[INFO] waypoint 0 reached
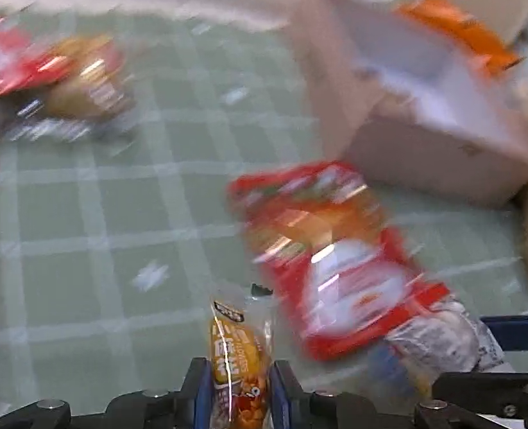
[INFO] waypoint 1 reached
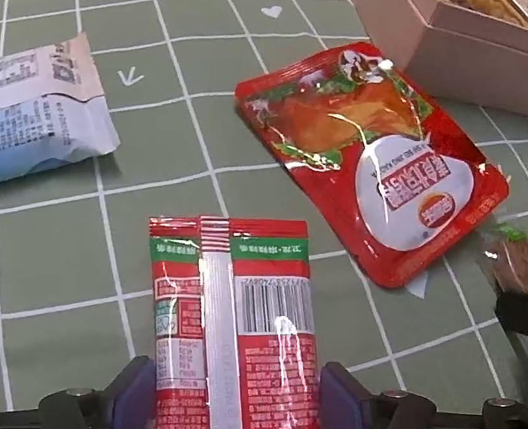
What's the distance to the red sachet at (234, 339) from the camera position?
Around 16.1 cm
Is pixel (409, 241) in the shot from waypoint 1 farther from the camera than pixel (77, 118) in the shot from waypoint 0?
No
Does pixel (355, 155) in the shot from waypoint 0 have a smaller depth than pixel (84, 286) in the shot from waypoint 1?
No
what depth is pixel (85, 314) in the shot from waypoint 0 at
Around 21.6 cm
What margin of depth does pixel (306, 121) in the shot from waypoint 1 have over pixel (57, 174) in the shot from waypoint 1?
Around 3.3 cm
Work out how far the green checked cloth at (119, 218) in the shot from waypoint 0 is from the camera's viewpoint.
Around 25.9 cm
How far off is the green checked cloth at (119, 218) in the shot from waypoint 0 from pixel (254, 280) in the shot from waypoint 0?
Around 8.3 cm
